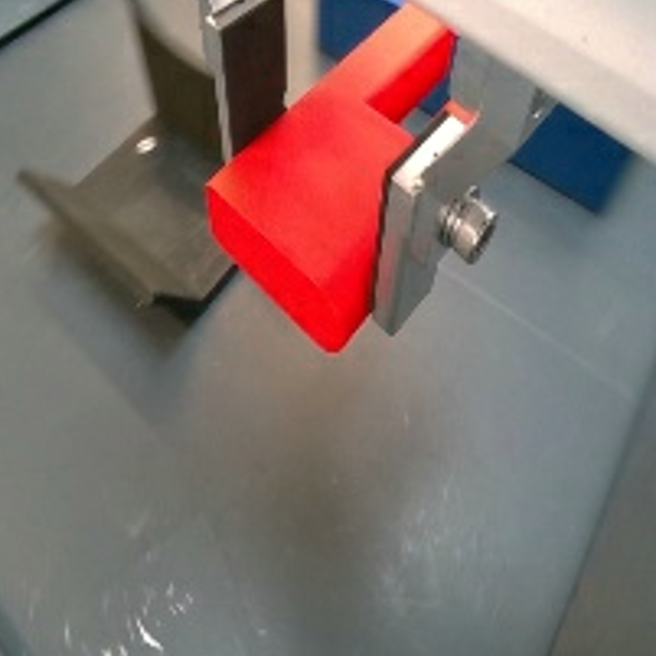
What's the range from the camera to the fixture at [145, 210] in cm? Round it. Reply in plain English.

It's about 31 centimetres away.

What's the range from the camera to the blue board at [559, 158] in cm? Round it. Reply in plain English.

It's about 32 centimetres away.

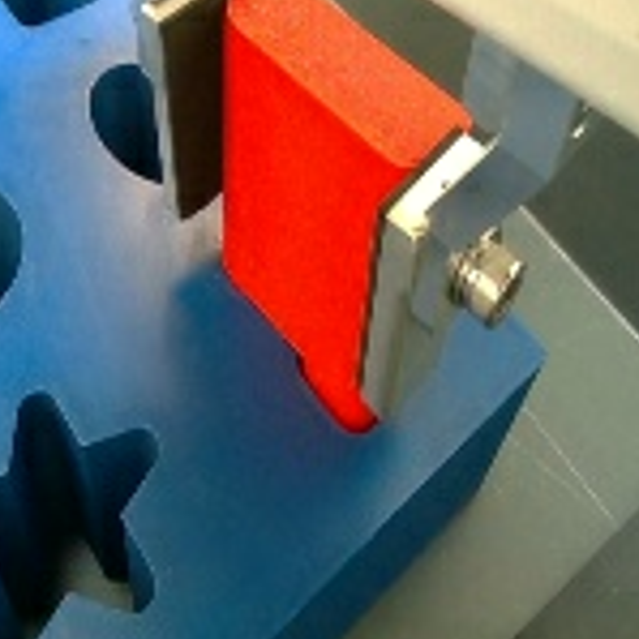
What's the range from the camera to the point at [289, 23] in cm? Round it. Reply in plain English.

It's about 13 centimetres away.

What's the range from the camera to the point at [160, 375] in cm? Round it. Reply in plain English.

It's about 15 centimetres away.

